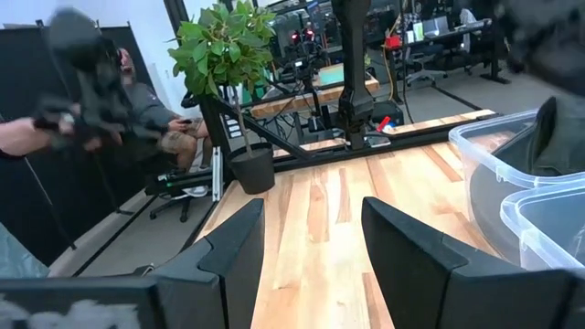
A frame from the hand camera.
the potted plant distance from viewpoint: 54.6 centimeters
